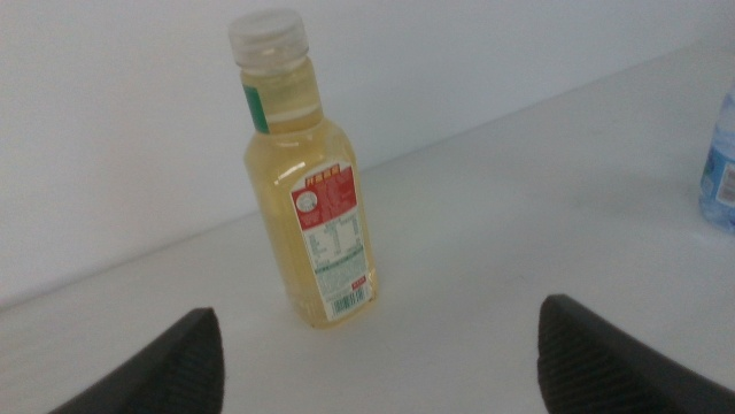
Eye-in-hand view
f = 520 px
Assess if the spot at pixel (288, 258) is at a larger distance from the camera than the spot at pixel (87, 151). True or false?
Answer: false
camera to the spot at pixel (559, 85) distance pls
Answer: 63.0 cm
From this vantage point, how far off is the spot at pixel (248, 216)?
Answer: 51.1 cm
Depth of the spot at pixel (689, 145) from the viewer?
Answer: 49.6 cm
Please report the distance between the lens and the spot at pixel (20, 129).
Answer: 39.9 cm
